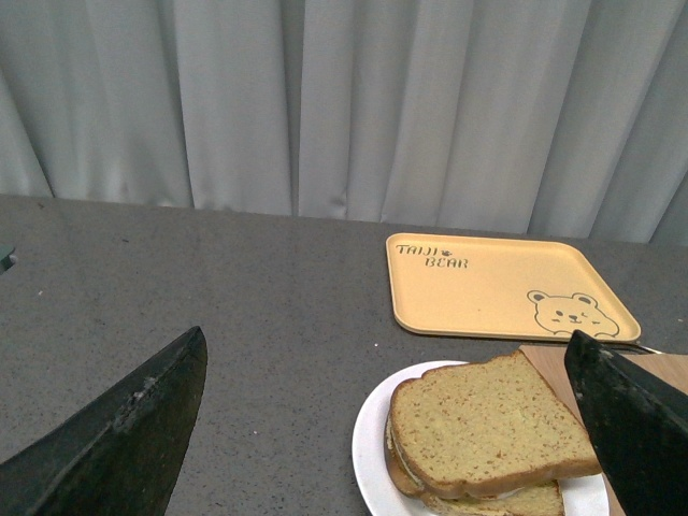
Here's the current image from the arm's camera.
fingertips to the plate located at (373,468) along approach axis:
0.134m.
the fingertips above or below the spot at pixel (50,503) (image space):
Above.
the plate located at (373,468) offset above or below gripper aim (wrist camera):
0.243m down.
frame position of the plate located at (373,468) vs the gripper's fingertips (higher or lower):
Lower.
